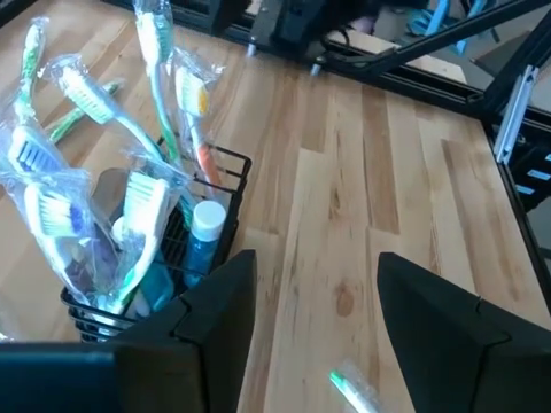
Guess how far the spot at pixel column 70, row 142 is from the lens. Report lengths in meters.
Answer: Roughly 0.399 m
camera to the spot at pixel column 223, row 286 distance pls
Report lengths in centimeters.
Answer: Roughly 8.2 cm
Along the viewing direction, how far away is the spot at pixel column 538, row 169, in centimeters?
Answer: Roughly 69.2 cm
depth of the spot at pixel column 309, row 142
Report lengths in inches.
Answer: Roughly 19.5 in
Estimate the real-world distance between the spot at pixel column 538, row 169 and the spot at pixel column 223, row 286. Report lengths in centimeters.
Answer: Roughly 80.4 cm
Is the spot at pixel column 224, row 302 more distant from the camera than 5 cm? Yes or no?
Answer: Yes
